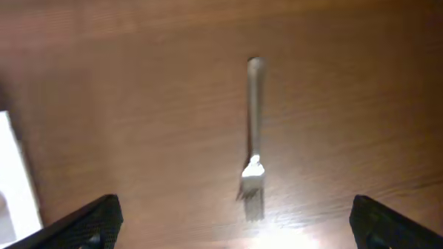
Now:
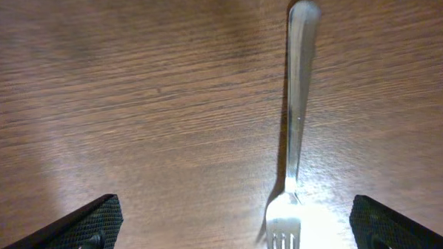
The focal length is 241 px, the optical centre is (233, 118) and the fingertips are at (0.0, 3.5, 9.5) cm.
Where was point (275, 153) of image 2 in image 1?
[244, 139]
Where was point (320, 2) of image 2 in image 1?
[265, 58]
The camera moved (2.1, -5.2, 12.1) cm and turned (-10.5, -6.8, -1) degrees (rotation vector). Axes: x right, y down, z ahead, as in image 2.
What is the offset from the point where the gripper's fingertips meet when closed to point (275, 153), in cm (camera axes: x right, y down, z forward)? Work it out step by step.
Match in image 1: (244, 139)
Lens distortion: small
Without the rotation = (244, 139) rotated by (10.5, 6.8, 1) degrees = (273, 95)
Parallax in y = 95 - 153 = -58 px
Pixels from centre = 95 - 118 = -23 px
Depth = (focal length × move down - pixels from centre × move ahead) / parallax = (241 × (-5.2) - (-23) × 12.1) / (-58) = (-1253.2 - (-278.3)) / (-58) = -974.9 / (-58) = 16.8 cm
Right of the camera = (x - centre x) × depth / focal length = (275 - 233) × 16.8 / 241 = 2.9 cm
Down from the camera = (y - centre y) × depth / focal length = (153 - 118) × 16.8 / 241 = 2.4 cm
From the fingertips = (right, down, depth) - fingertips = (2.9, 2.4, 16.8) - (0.0, 3.5, 9.5) = (2.9, -1.1, 7.3) cm
Between the fingers? no
